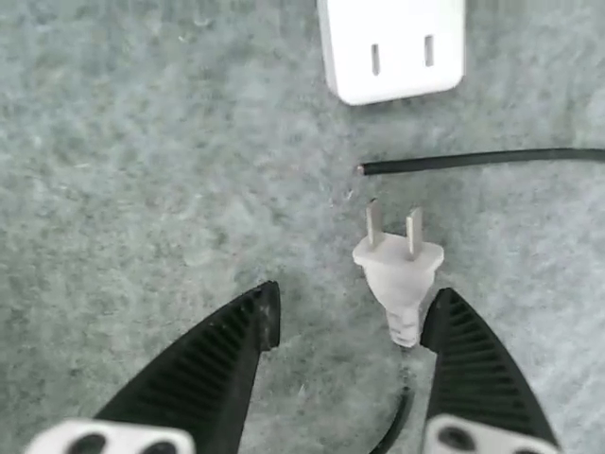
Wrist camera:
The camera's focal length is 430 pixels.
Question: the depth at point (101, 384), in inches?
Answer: 5.7 in

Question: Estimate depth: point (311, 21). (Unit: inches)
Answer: 4.3 in

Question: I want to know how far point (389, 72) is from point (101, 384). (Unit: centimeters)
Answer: 13.5 cm

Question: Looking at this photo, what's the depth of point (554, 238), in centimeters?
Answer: 14.5 cm

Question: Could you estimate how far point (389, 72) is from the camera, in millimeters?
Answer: 97 mm

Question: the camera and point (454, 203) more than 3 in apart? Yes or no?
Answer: yes

